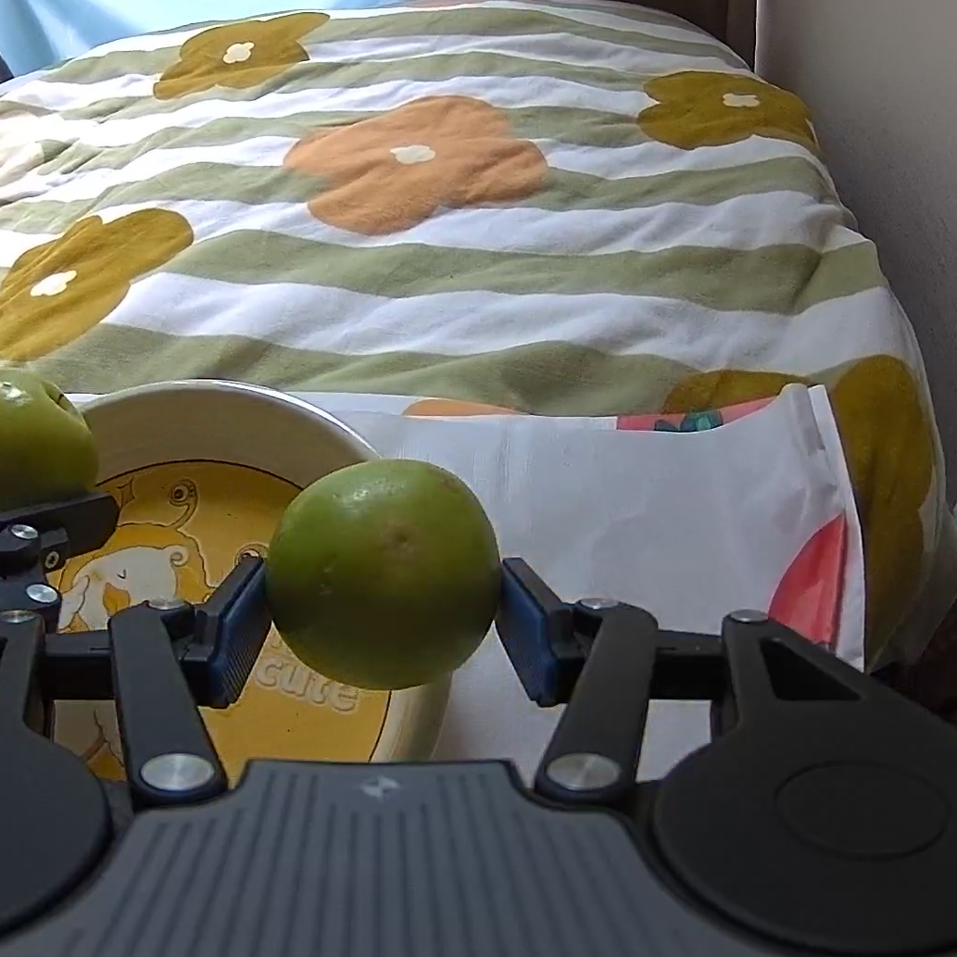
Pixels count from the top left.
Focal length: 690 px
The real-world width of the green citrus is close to 4.4 cm.
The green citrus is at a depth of 11.7 cm.
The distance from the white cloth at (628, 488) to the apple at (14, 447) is 20.4 cm.
